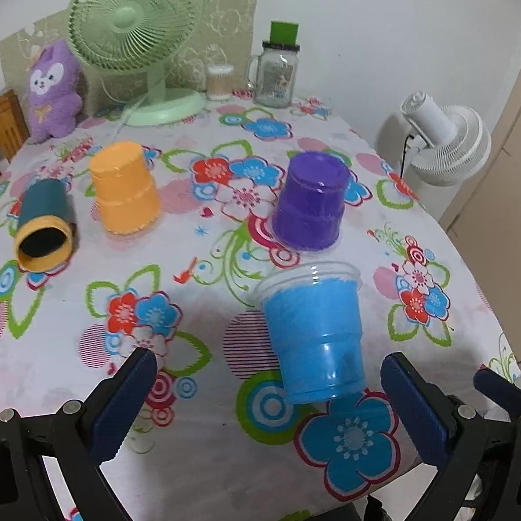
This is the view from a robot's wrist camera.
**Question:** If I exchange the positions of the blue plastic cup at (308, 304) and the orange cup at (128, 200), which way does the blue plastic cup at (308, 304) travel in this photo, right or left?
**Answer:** Left.

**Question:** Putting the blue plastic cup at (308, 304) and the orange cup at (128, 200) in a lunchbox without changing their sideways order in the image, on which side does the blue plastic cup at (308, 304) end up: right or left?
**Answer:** Right.

